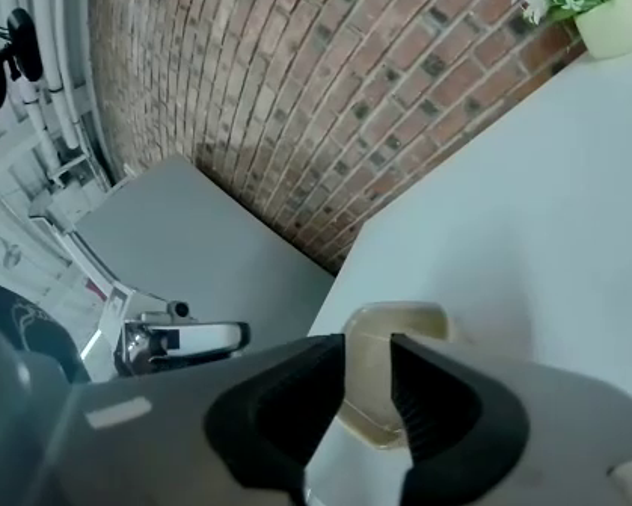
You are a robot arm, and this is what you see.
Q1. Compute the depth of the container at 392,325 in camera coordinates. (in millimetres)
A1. Maybe 224 millimetres.

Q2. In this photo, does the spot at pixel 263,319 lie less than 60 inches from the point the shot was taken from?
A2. yes

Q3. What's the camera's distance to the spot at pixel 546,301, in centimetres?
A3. Looks like 12 centimetres.

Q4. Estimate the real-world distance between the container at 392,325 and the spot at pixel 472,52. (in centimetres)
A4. About 48 centimetres apart.

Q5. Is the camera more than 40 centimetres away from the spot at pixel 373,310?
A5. no

